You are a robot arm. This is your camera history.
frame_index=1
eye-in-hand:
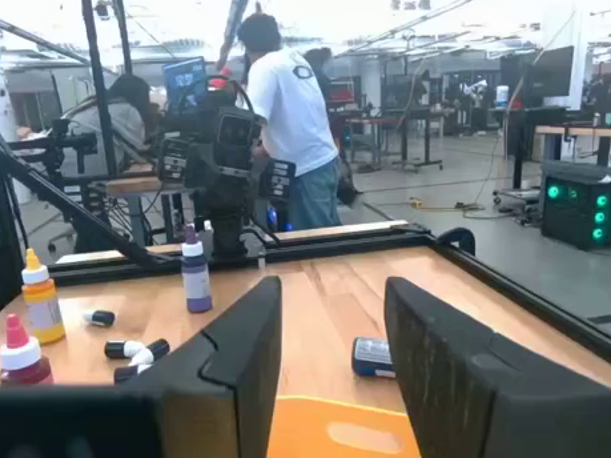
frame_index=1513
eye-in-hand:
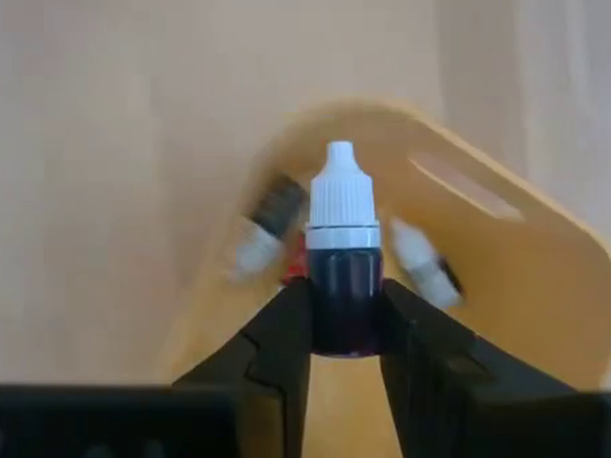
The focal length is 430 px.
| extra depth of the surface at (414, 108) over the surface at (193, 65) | 35 mm |
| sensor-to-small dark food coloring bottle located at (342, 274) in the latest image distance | 96 mm |
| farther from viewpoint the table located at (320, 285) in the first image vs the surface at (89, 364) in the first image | the table located at (320, 285) in the first image |
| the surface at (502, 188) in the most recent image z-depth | 151 mm |
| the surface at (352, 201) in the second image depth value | 101 mm |
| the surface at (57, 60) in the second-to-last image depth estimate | 4151 mm |
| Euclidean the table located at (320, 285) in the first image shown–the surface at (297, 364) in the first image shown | 207 mm |
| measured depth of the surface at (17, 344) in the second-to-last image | 329 mm |
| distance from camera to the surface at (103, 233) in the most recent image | 176 mm |
